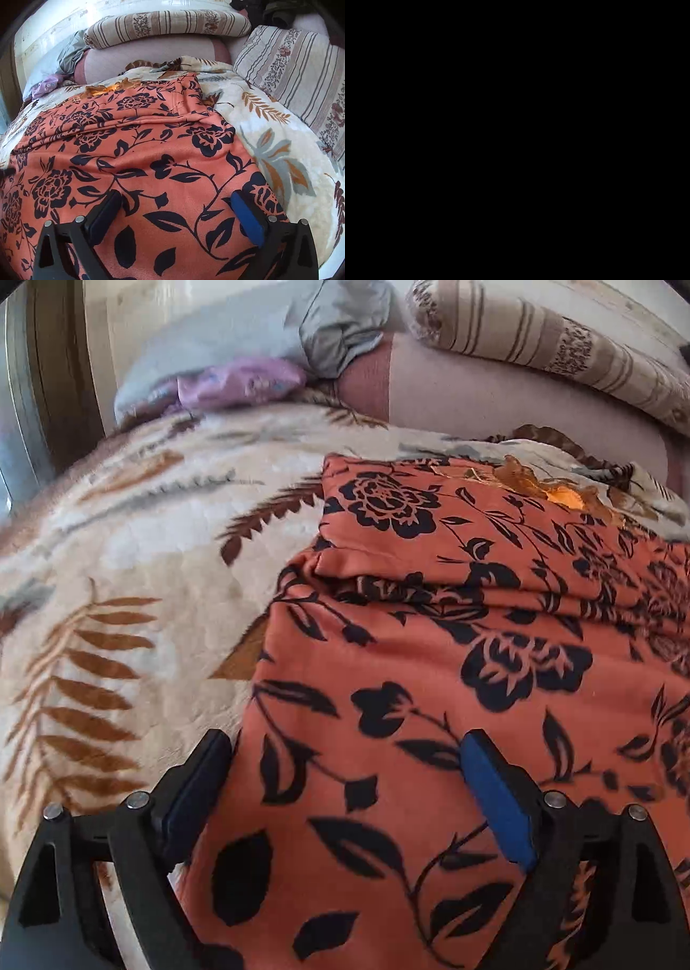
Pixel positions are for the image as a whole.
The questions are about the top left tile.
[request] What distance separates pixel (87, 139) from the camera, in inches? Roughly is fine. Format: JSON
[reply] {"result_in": 6}
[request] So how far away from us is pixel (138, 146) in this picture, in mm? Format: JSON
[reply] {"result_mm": 153}
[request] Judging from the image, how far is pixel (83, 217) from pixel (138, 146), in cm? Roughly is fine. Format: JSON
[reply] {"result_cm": 10}
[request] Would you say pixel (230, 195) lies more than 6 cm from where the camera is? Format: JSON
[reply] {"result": true}
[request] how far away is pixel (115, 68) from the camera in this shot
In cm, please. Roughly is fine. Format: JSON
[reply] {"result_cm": 46}
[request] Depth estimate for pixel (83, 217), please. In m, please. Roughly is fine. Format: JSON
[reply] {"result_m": 0.06}
